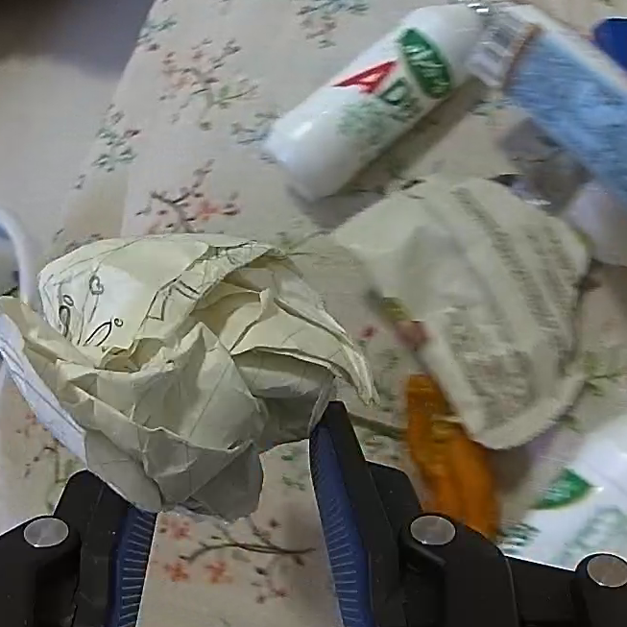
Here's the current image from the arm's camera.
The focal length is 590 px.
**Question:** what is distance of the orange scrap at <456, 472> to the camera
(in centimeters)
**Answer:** About 17 centimeters.

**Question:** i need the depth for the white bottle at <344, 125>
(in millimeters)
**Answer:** Estimated at 223 millimeters.

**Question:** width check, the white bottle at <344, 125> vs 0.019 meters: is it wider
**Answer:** Yes

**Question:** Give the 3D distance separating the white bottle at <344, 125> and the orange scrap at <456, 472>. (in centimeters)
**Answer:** Best guess: 13 centimeters.

